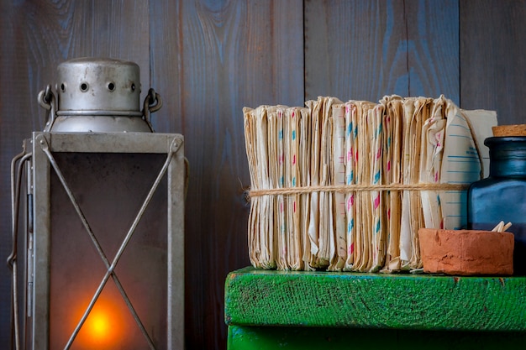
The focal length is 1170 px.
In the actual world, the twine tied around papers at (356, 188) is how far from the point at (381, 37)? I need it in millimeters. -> Approximately 233 mm.
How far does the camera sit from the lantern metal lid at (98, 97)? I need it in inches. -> Approximately 34.6 in.
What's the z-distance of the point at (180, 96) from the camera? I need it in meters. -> Approximately 1.000 m.
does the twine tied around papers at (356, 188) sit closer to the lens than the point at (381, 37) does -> Yes.
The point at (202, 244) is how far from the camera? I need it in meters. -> Approximately 0.997 m.
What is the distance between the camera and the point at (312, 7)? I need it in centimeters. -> Approximately 100.1 cm.
